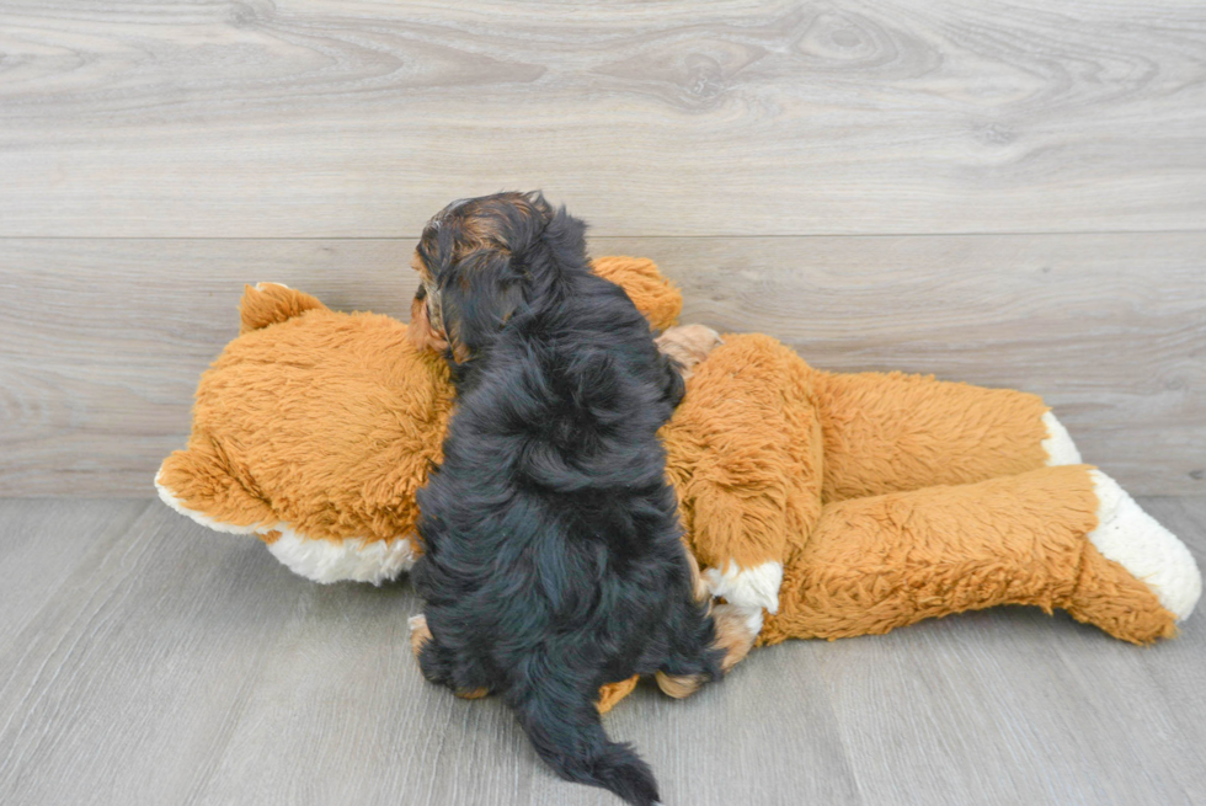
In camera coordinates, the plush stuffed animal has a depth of 52.3 centimeters.
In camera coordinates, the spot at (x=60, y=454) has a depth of 68.1 centimeters.
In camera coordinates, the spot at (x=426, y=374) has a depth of 54.0 centimeters.
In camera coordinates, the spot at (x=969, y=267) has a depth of 61.8 centimeters.
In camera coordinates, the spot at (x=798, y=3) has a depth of 56.5 centimeters.
